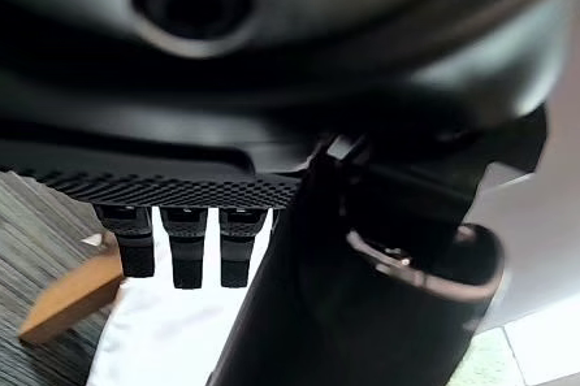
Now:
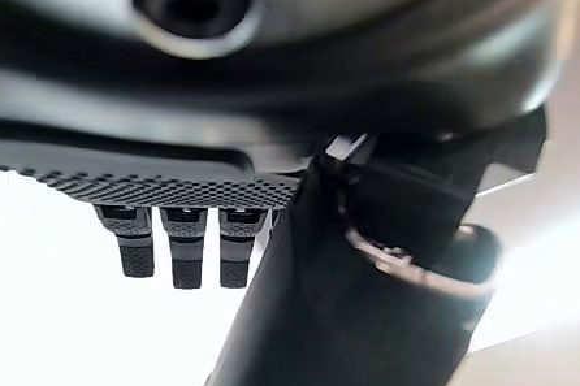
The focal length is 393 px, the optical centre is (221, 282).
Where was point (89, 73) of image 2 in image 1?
on the gripper
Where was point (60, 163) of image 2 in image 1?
on the gripper
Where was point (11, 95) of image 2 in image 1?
on the gripper
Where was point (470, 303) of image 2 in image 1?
on the gripper
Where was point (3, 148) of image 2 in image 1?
on the gripper
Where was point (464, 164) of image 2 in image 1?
on the gripper
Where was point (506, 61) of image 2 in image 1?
on the gripper
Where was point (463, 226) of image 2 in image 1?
on the gripper
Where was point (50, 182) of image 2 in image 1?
on the gripper
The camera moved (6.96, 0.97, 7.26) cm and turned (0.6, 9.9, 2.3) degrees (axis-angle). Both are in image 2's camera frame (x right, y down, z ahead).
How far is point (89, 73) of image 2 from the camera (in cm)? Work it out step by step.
Match in image 1: it moves with the camera, so can't triangulate
Estimated depth ≈ 4.7 cm
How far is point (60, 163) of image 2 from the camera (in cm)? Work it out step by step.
Match in image 1: it moves with the camera, so can't triangulate
Estimated depth ≈ 6.5 cm
